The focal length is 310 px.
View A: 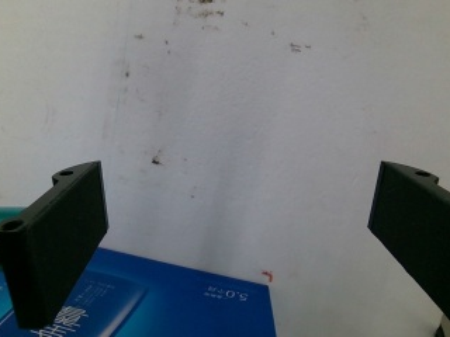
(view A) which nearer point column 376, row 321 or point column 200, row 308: point column 200, row 308
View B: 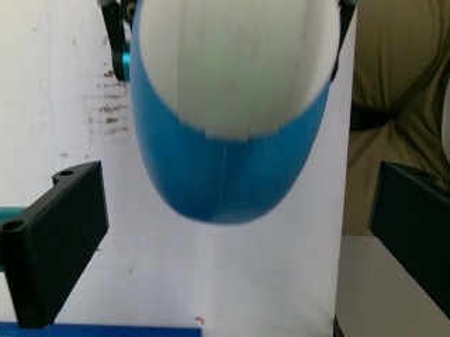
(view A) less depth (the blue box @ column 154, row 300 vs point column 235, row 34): the blue box @ column 154, row 300
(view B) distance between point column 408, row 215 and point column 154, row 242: 27 cm
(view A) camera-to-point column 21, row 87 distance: 26 cm
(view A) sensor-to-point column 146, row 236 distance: 26 cm
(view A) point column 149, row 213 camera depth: 26 cm
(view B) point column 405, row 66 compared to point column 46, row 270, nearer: point column 46, row 270
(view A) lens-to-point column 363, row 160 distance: 25 cm
